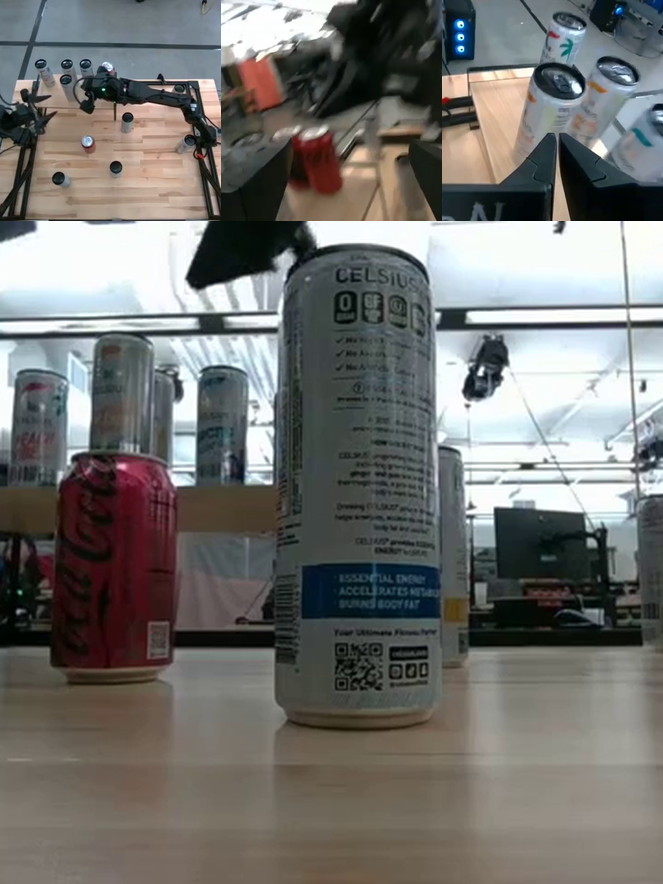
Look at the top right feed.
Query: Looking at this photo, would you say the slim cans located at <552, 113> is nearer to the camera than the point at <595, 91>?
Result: yep
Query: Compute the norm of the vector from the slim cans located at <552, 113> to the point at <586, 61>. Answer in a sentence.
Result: The estimated distance from the point at <586, 61> to the slim cans located at <552, 113> is 2.422 meters.
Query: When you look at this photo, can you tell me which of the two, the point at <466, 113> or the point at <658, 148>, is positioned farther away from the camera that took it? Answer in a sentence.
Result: Ranking the point at <466, 113> and the point at <658, 148> by depth, the farther comes out as the point at <466, 113>.
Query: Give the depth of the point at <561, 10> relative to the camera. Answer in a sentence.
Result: The camera depth at the point at <561, 10> is 3.463 meters.
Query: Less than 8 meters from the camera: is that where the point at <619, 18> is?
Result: yep
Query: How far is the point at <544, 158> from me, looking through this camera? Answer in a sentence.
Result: The camera is separated from the point at <544, 158> by 0.074 meters.
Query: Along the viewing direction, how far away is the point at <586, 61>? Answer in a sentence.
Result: The point at <586, 61> lies at roughly 2.496 meters from the camera.
